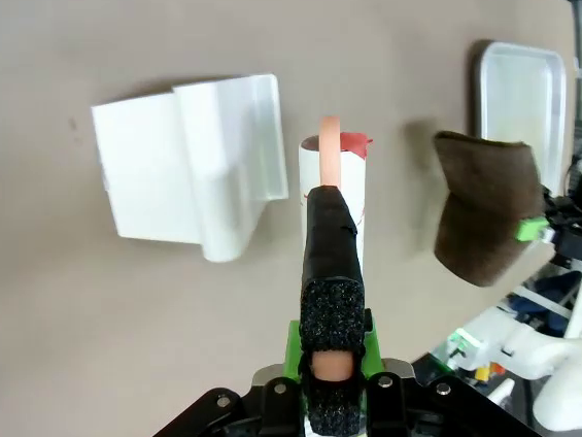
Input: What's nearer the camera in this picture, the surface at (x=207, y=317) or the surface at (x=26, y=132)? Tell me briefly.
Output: The surface at (x=26, y=132).
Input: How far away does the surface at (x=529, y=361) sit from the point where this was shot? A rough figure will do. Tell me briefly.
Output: I'd say 66 cm.
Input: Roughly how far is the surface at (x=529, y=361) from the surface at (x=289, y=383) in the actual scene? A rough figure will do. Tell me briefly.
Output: 82 cm
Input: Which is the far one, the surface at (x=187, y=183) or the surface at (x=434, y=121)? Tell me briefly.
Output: The surface at (x=434, y=121), by depth.
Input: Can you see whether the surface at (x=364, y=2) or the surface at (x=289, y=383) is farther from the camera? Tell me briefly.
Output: The more distant is the surface at (x=364, y=2).
